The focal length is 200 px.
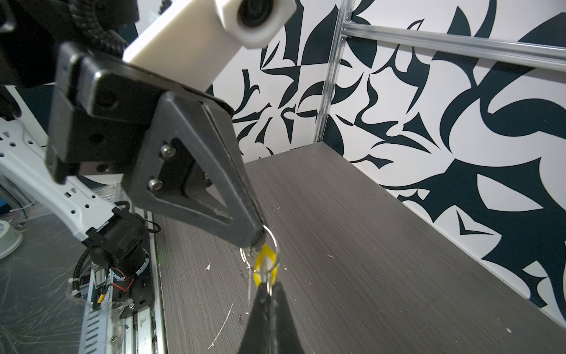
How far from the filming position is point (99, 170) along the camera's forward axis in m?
0.111

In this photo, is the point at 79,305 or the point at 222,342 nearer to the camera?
the point at 222,342

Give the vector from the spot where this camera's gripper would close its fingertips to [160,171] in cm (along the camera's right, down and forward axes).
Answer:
(-5.8, -5.4, 1.3)

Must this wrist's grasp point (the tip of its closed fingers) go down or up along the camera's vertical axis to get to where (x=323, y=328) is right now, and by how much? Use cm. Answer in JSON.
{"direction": "down", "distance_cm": 21.9}

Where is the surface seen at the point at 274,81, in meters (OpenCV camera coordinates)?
(0.016, -0.329, 0.711)

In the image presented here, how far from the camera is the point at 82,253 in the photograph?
0.462 m

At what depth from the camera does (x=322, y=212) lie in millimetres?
594

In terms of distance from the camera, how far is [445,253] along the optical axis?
0.513 m

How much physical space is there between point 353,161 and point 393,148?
0.582 ft

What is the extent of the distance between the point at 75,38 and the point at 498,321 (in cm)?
74.1

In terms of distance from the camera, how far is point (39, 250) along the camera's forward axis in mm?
460

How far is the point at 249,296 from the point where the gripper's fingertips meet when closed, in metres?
0.370

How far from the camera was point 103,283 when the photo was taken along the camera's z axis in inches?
15.52

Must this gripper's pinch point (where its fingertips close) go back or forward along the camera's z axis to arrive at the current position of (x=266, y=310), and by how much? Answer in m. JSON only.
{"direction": "back", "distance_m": 0.021}

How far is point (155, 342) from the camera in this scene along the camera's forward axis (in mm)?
353

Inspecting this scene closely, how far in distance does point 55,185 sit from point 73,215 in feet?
0.173

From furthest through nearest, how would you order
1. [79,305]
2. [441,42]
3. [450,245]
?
[450,245] > [441,42] > [79,305]

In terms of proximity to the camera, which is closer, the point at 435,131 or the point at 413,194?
the point at 435,131

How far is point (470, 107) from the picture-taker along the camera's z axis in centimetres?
47.4

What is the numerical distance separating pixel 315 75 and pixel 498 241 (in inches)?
28.07

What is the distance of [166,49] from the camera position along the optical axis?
10.6 centimetres

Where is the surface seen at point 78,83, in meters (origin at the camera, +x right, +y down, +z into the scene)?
(-0.079, -0.037, 0.082)

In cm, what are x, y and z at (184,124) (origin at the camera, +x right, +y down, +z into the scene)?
(-4.2, -2.5, 9.7)

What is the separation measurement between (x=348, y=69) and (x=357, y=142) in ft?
0.850

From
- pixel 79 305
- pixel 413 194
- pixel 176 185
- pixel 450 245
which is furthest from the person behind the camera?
pixel 413 194

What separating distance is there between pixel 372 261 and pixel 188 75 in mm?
534

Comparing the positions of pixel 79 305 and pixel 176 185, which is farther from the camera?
pixel 79 305
